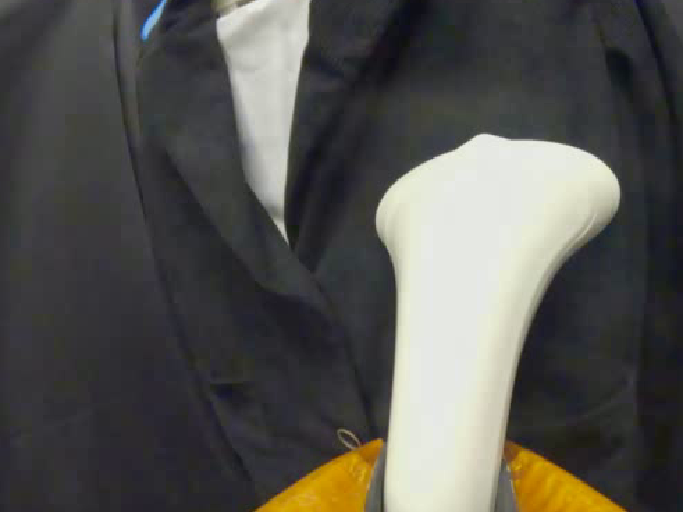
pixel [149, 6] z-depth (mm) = 820
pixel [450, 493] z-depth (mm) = 95
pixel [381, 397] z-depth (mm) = 253
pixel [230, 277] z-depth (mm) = 293
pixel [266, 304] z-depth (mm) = 279
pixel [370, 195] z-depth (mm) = 233
